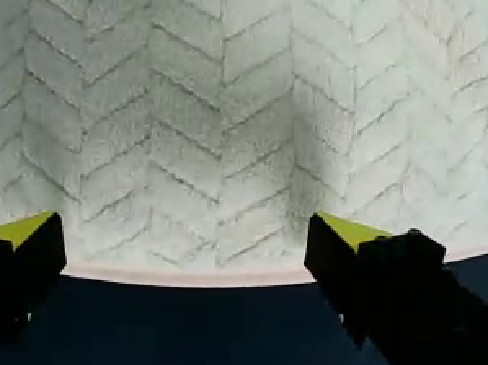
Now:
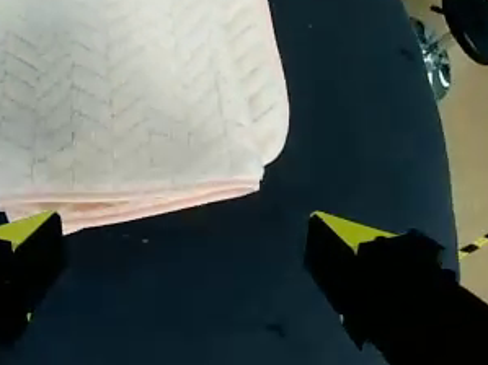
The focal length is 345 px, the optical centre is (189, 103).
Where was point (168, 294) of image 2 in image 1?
[179, 345]
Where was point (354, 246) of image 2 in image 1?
on the gripper
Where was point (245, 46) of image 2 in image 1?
out of view
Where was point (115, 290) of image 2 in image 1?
[92, 330]
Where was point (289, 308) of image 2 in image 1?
out of view
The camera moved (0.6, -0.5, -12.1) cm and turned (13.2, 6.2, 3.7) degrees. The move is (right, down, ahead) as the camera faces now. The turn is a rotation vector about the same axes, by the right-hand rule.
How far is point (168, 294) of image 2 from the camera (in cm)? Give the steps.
Match in image 1: (179, 345)
Lens distortion: too large to triangulate
Depth: about 21.3 cm
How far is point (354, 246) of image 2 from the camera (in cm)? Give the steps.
Match in image 1: it moves with the camera, so can't triangulate
Depth: about 7.9 cm
